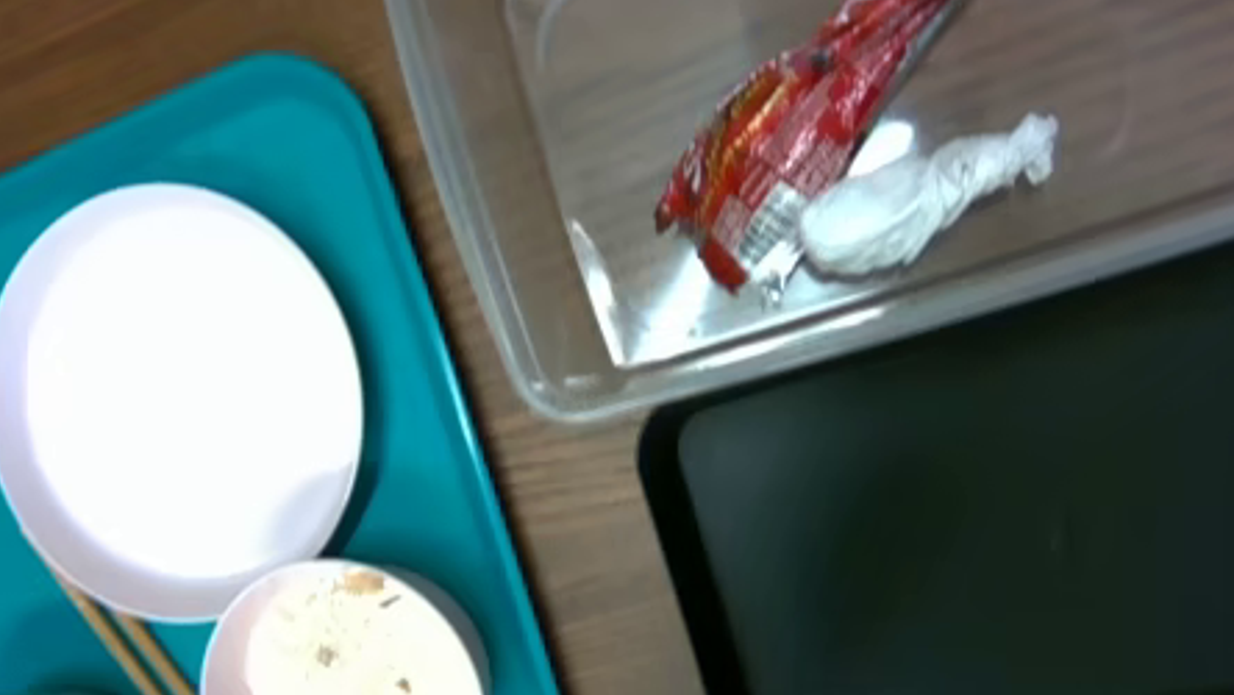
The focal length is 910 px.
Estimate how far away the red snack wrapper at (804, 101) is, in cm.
31.3
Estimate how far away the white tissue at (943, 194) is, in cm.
30.0
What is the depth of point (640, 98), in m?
0.344
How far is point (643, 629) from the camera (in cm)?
37.0
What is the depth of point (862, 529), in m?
0.344
